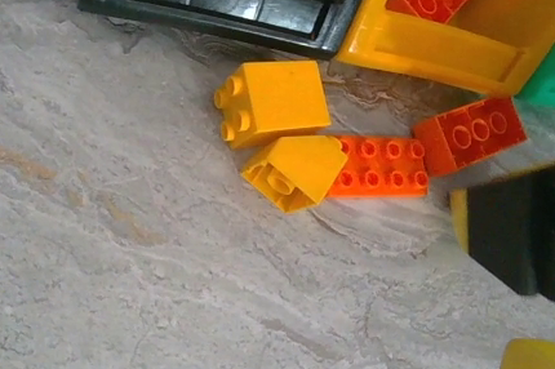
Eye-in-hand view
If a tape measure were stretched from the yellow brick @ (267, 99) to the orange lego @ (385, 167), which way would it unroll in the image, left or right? right
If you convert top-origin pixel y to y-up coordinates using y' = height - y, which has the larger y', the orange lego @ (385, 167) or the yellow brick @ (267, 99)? the yellow brick
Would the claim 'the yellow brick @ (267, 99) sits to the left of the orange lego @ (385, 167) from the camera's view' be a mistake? no
